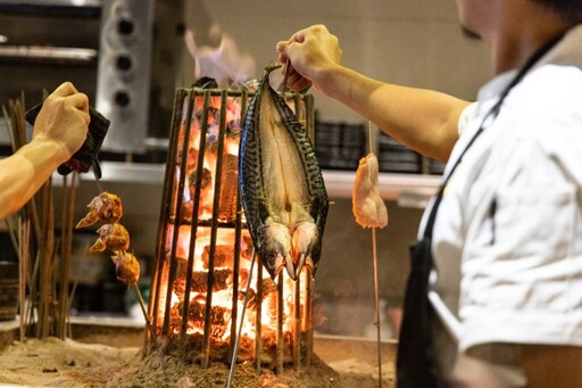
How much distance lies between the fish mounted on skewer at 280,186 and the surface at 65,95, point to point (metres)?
0.40m

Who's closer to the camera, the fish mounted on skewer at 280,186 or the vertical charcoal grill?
the fish mounted on skewer

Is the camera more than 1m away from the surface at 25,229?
yes

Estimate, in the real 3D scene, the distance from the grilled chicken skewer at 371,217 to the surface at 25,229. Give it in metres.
0.76m

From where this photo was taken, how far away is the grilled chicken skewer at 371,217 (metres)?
1.86m

